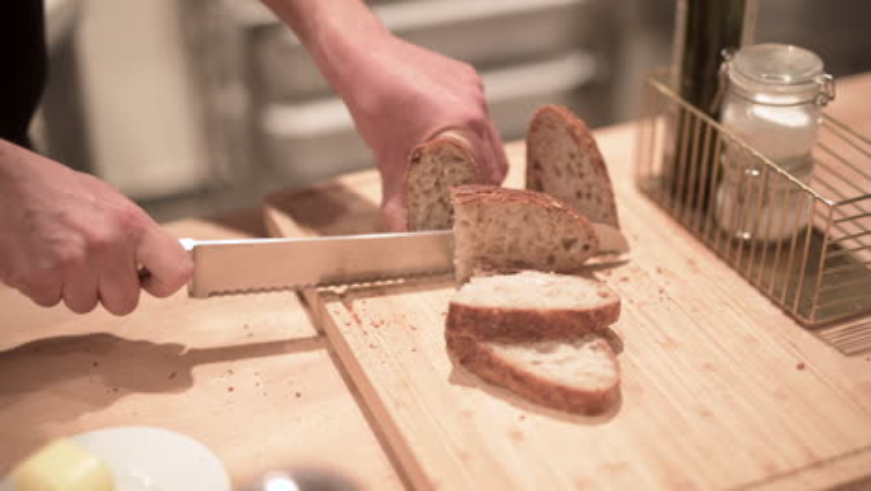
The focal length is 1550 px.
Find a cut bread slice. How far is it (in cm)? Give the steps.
Pixel: (531, 307)
Edges: (449, 309), (618, 304)
Span in pixels = sqrt((618 - 449)**2 + (309 - 304)**2) = 169 px
Actual span ~ 9.3 cm
Distance from the camera = focal length * actual span / span in pixels = 1550 * 9.3 / 169 = 85.3 cm
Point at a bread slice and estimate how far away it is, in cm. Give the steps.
Pixel: (546, 369)
Edges: (449, 350), (618, 384)
Span in pixels = sqrt((618 - 449)**2 + (384 - 350)**2) = 172 px
Actual span ~ 9.2 cm
Distance from the camera = focal length * actual span / span in pixels = 1550 * 9.2 / 172 = 82.9 cm
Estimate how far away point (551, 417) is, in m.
0.812
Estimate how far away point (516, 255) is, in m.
0.911
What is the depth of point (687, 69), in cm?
99.5
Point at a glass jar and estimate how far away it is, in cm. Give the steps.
Pixel: (773, 134)
Edges: (756, 238), (780, 45)
Span in pixels = sqrt((780 - 756)**2 + (238 - 45)**2) = 194 px
Actual span ~ 11.7 cm
Distance from the camera = focal length * actual span / span in pixels = 1550 * 11.7 / 194 = 93.5 cm
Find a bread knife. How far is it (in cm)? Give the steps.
Pixel: (330, 261)
Edges: (196, 268), (624, 238)
Span in pixels = sqrt((624 - 196)**2 + (268 - 238)**2) = 429 px
Actual span ~ 25.1 cm
Distance from the camera = focal length * actual span / span in pixels = 1550 * 25.1 / 429 = 90.7 cm
